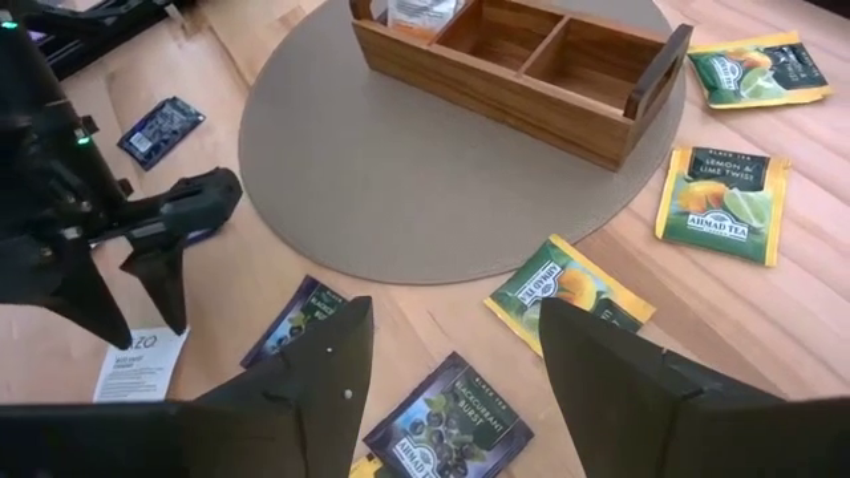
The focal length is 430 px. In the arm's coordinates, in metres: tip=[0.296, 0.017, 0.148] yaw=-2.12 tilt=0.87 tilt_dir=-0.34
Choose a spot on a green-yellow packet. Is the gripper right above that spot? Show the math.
Green-yellow packet: pixel (559, 274)
Spot straight below the gripper: (508, 401)
Error right in the picture ≈ 0.038 m
Error up in the picture ≈ 0.075 m
Picture right, in the arm's axes = (cos(yaw), sin(yaw)) = (cos(-2.12), sin(-2.12)) = (-0.522, -0.853)
Picture up, in the arm's axes = (-sin(yaw), cos(yaw)) = (0.853, -0.522)
Move = error right × picture right + error up × picture up = 0.038 × (-0.522, -0.853) + 0.075 × (0.853, -0.522) = (0.044, -0.072) m
Goal = tip + move = (0.296, 0.017) + (0.044, -0.072) = (0.340, -0.055) m
Length of the move = √(0.044² + (-0.072)²) = 0.084 m
Lined up (within 0.02 m)? 0.084 ≥ 0.02, so no
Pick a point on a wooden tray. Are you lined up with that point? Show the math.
Wooden tray: pixel (550, 68)
Spot straight below the gripper: (508, 401)
Error right in the picture ≈ 0.054 m
Error up in the picture ≈ 0.234 m
Picture right, in the arm's axes = (cos(yaw), sin(yaw)) = (cos(-2.12), sin(-2.12)) = (-0.522, -0.853)
Picture up, in the arm's axes = (-sin(yaw), cos(yaw)) = (0.853, -0.522)
Move = error right × picture right + error up × picture up = 0.054 × (-0.522, -0.853) + 0.234 × (0.853, -0.522) = (0.171, -0.168) m
Goal = tip + move = (0.296, 0.017) + (0.171, -0.168) = (0.467, -0.151) m
Length of the move = √(0.171² + (-0.168)²) = 0.240 m
Lined up (within 0.02 m)? 0.240 ≥ 0.02, so no
